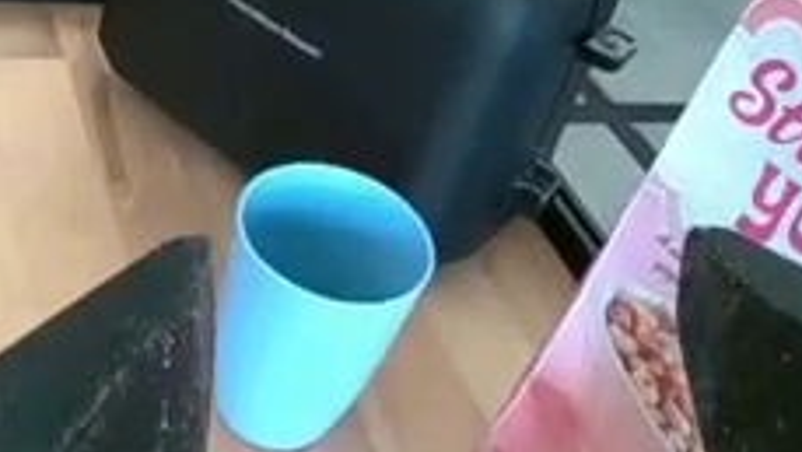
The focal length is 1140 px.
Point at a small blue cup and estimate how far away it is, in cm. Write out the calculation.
Location: (334, 261)
Edges: (295, 447), (348, 168)
Apparent size = √((348 - 295)² + (447 - 168)²) = 284 px
Physical size ≈ 11.6 cm
Distance = focal length · physical size / apparent size = 1140 · 11.6 / 284 = 46.6 cm
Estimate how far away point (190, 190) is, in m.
0.589
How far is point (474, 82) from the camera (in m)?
0.504
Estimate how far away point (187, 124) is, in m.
0.609
